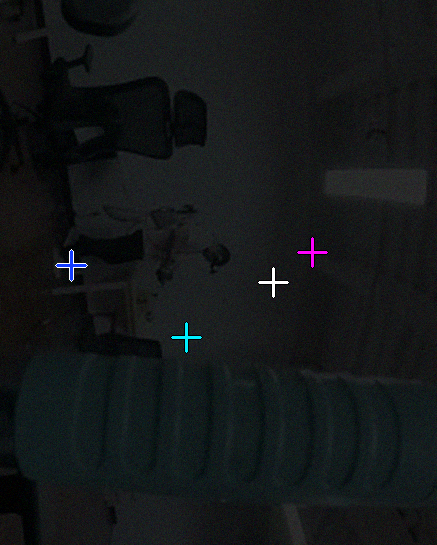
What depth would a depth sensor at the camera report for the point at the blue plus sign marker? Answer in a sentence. Measured from the camera, the point at the blue plus sign marker is 3.35 meters away.
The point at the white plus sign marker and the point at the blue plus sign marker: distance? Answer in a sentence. Measured point to point, the point at the white plus sign marker and the point at the blue plus sign marker are 2.23 meters apart.
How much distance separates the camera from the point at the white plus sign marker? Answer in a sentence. The point at the white plus sign marker lies at roughly 3.82 meters from the camera.
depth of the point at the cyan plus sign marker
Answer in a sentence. The z-distance from the camera to the point at the cyan plus sign marker is 3.81 meters.
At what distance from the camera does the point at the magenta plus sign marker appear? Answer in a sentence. The camera is separated from the point at the magenta plus sign marker by 3.81 meters.
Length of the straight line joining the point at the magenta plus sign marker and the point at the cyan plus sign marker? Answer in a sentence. The estimated distance from the point at the cyan plus sign marker to the point at the magenta plus sign marker is 1.68 meters.
